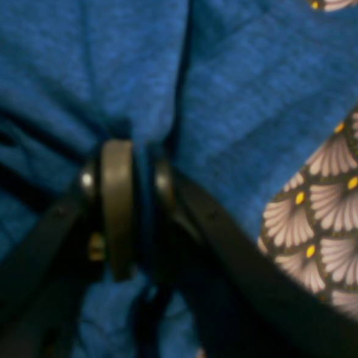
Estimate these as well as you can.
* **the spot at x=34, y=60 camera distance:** 111 millimeters
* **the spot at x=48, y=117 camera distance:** 111 millimeters
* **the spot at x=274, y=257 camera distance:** 168 millimeters
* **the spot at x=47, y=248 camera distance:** 68 millimeters
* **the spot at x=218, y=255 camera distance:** 70 millimeters
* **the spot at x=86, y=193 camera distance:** 89 millimeters
